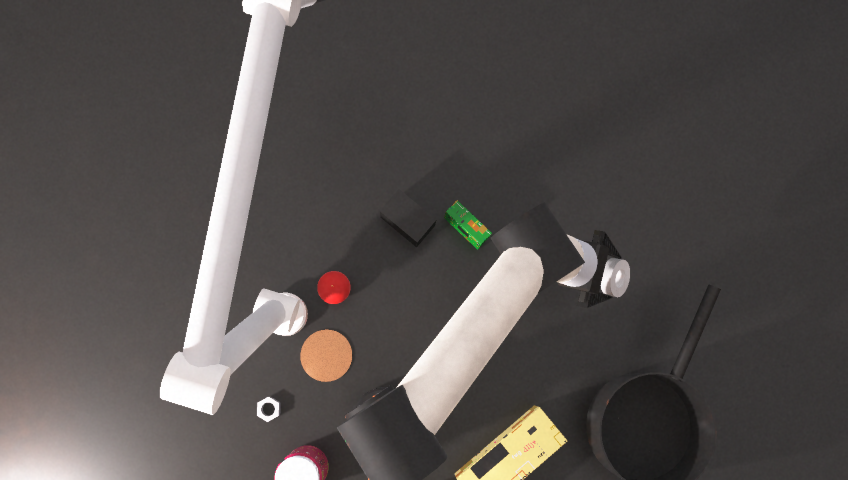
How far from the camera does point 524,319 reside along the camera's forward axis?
151.6 centimetres

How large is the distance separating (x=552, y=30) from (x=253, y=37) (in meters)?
0.74

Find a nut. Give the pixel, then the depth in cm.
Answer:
[263,414], 146.2 cm

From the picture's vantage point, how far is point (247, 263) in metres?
1.52

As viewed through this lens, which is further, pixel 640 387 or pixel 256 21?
pixel 640 387

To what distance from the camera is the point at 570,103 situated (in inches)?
62.17

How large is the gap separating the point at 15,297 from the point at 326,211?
0.59 m

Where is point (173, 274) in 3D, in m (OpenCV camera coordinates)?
(-0.464, 0.064, 1.511)

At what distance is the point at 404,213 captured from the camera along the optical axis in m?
1.47

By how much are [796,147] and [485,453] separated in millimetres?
839

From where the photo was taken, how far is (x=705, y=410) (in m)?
1.41

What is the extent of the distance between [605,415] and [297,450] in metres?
0.56

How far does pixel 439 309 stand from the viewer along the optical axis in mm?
1515

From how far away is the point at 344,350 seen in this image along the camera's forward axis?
1.50m

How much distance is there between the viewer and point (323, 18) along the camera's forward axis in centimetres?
159.1

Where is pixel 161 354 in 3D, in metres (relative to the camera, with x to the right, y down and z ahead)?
(-0.479, 0.209, 1.490)

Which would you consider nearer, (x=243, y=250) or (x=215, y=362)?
(x=215, y=362)

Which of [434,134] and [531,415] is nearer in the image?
[531,415]
